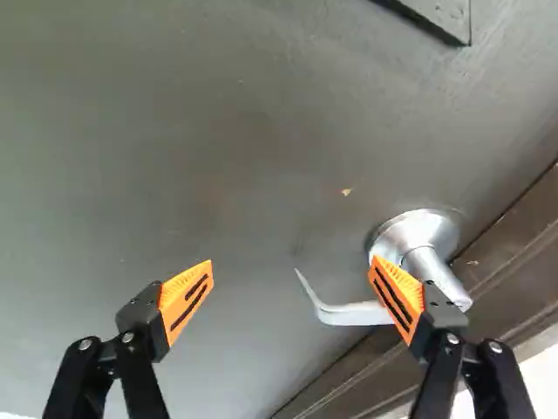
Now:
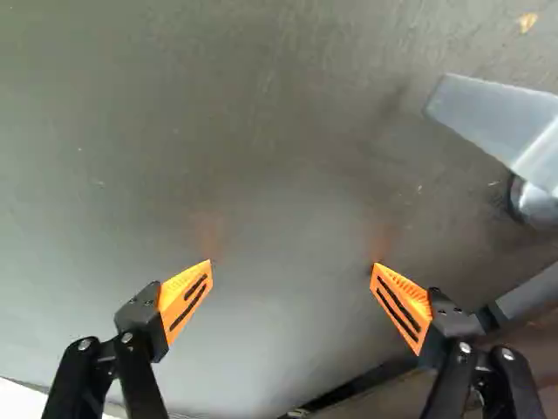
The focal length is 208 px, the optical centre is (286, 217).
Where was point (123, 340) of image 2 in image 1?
on the gripper
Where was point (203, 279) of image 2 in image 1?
[204, 279]
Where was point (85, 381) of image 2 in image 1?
on the gripper
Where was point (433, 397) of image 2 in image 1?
on the gripper
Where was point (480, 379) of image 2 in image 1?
on the gripper
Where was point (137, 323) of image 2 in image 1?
on the gripper
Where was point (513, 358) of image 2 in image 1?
on the gripper
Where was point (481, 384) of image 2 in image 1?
on the gripper
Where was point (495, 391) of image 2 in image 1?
on the gripper
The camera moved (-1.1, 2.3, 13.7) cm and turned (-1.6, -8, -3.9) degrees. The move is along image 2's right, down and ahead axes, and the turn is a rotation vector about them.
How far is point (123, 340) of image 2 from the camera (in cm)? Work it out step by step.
Match in image 1: it moves with the camera, so can't triangulate
Depth by eye ≈ 10.0 cm
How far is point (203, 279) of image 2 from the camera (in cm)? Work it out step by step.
Match in image 1: (204, 279)
Lens distortion: small
Without the rotation = (204, 279) rotated by (1.6, 8, 3.9) degrees = (233, 266)
Parallax in x = 233 - 203 = 30 px
Pixels from centre = 233 - 286 = -53 px
Depth = (focal length * move right - pixels from centre * move ahead) / parallax = (208 * (-1.1) - (-53) * 13.7) / 30 = (-228.8 - (-726.1)) / 30 = 497.3 / 30 = 16.6 cm
